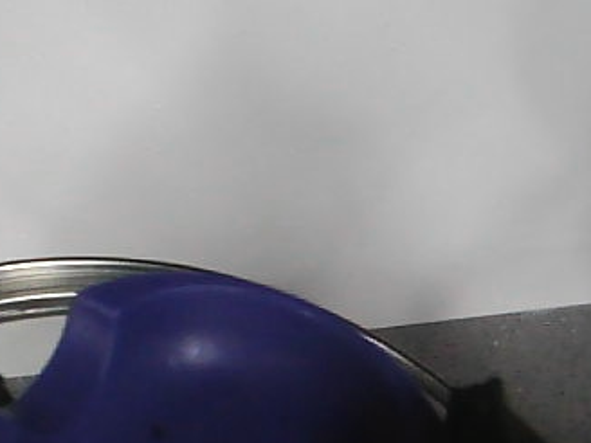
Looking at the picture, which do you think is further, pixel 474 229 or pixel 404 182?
pixel 474 229

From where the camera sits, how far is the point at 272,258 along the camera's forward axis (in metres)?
0.452

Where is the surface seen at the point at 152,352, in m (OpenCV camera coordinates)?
(-0.019, 0.017, 0.118)

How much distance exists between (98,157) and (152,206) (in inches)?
1.52

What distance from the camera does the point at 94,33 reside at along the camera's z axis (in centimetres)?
34.5

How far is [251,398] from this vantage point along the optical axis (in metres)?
0.120

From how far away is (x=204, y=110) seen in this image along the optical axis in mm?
384

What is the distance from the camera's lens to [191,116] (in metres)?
0.384

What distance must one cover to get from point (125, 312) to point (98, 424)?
0.015m

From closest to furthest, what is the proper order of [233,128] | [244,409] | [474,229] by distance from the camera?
[244,409] < [233,128] < [474,229]

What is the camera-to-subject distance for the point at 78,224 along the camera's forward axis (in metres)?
0.400

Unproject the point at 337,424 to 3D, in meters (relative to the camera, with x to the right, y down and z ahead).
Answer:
(0.005, 0.027, 0.119)

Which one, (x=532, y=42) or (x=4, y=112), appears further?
(x=532, y=42)

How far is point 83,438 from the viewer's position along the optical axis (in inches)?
4.20

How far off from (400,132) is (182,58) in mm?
118

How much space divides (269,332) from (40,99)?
26.0 centimetres

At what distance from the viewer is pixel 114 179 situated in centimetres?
39.1

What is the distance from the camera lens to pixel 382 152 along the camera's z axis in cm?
43.0

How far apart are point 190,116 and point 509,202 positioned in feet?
0.617

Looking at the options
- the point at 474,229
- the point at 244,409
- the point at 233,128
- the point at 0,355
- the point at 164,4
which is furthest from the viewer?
the point at 474,229

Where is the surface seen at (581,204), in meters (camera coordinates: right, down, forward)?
(0.155, -0.010, 0.497)

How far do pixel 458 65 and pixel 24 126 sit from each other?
0.646ft

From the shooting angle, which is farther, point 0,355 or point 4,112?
point 0,355
